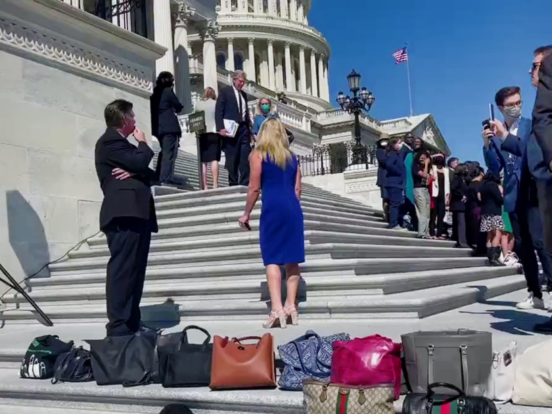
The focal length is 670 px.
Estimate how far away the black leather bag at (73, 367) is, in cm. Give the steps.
Edges: (51, 378), (94, 379)
True size: about 30.4 cm
Size in the image = sqrt((94 - 51)^2 + (379 - 378)^2) = 43 px
Distance = focal length * true size / size in the image = 670 * 30.4 / 43 = 473.7 cm
